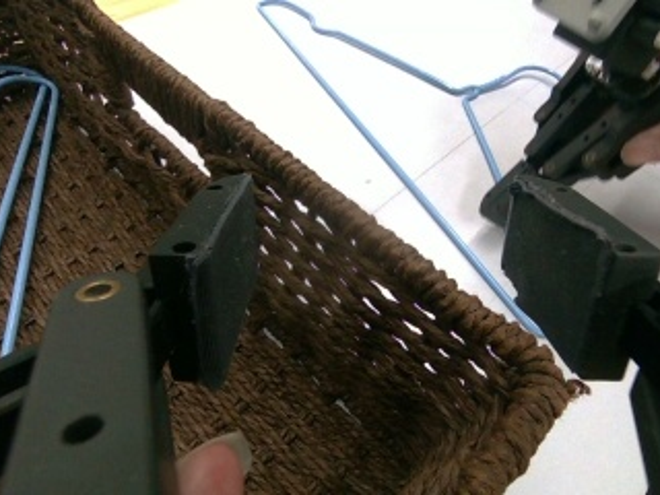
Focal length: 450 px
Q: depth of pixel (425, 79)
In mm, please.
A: 388 mm
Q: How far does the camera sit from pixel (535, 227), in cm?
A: 10 cm
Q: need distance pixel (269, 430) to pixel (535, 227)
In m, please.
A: 0.16 m
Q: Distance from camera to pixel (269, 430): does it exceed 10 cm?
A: yes
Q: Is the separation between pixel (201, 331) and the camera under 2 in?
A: no
